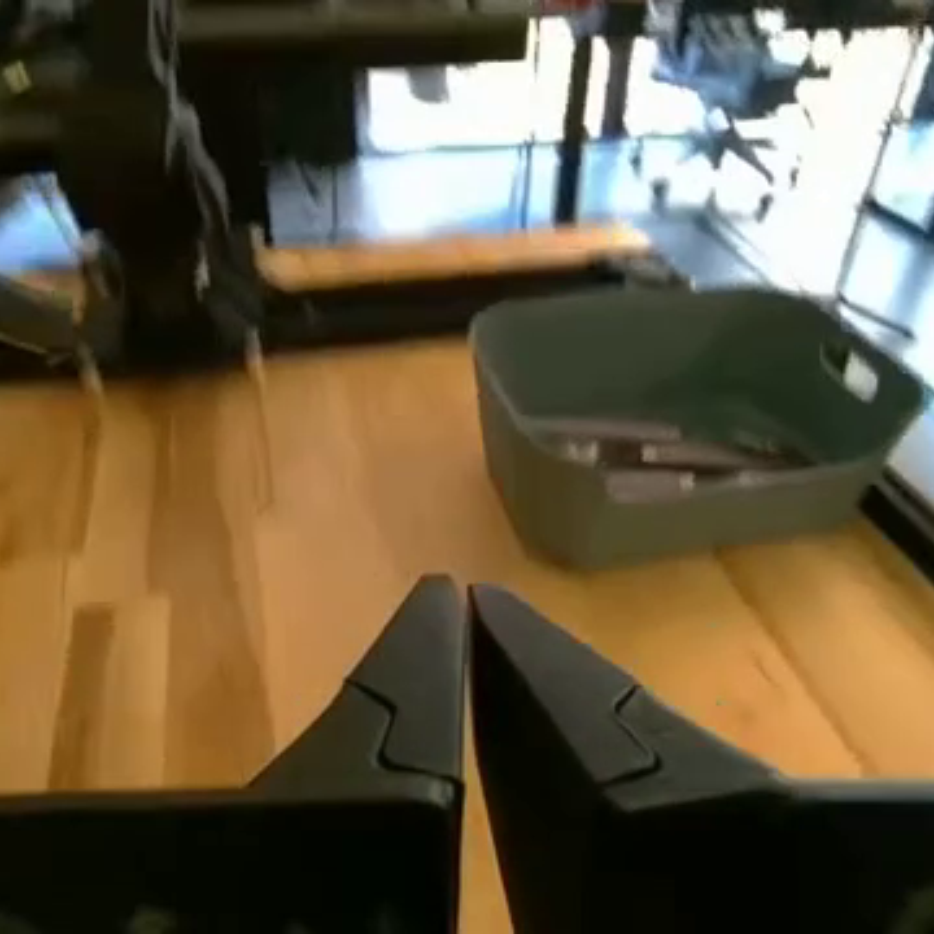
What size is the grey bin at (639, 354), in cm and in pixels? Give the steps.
True size ≈ 21.3 cm
Opposite edges: (486, 443), (918, 389)
Size in pixels = √((918 - 486)² + (443 - 389)²) = 435 px
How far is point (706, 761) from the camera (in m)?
0.062
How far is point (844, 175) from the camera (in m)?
3.301
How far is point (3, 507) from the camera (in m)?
0.453
